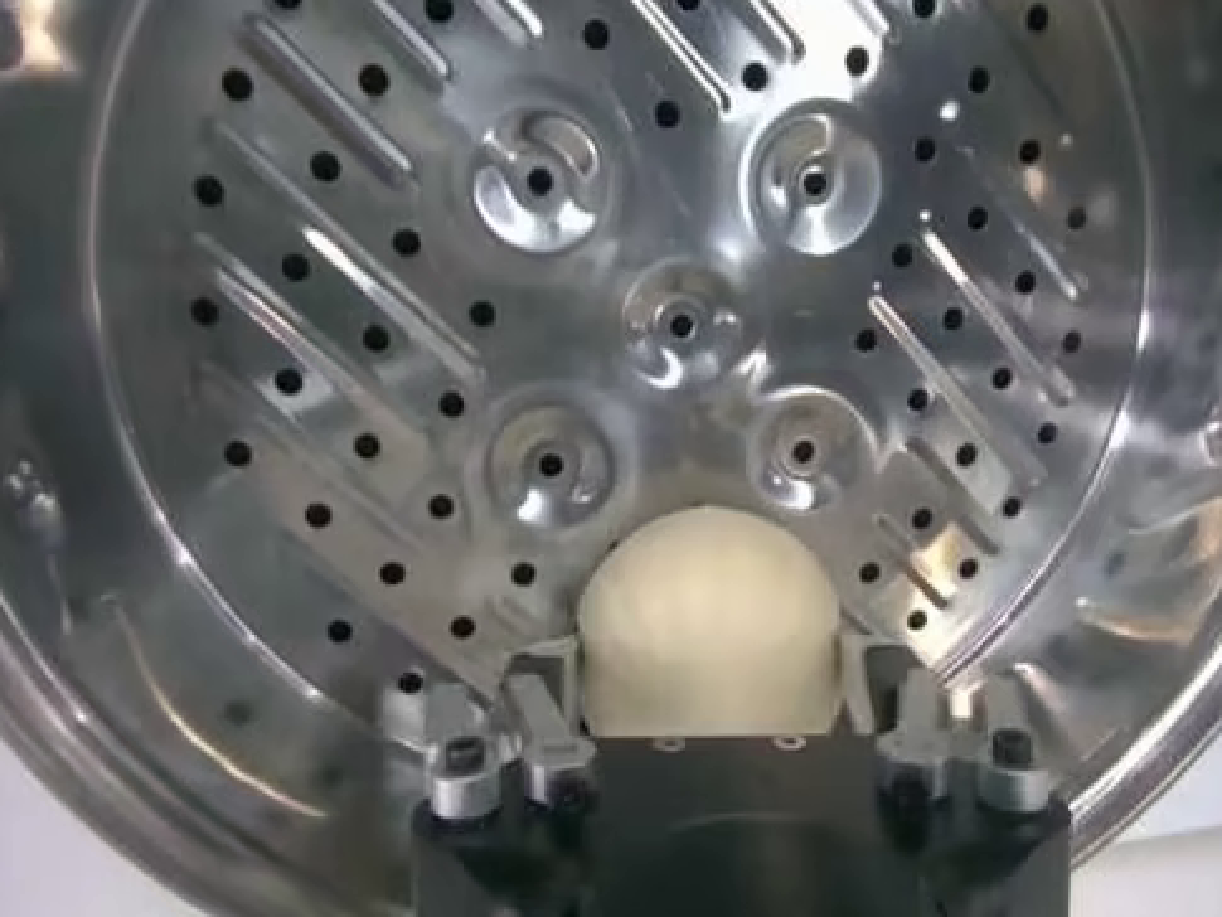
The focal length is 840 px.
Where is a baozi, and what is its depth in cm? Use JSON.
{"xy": [706, 620], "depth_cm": 23.1}
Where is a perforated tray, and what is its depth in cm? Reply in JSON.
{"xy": [238, 369], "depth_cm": 20.7}
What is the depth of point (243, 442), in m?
0.21
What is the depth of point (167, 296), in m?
0.20
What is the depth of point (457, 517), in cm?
22.7
